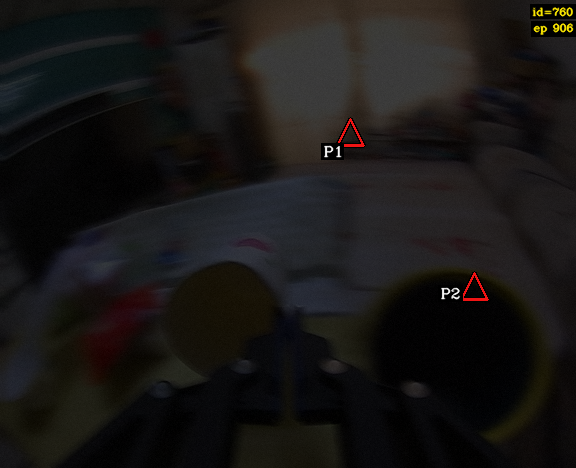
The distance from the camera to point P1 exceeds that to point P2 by 231.6 centimeters.
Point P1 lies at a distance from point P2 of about 261.7 centimeters.
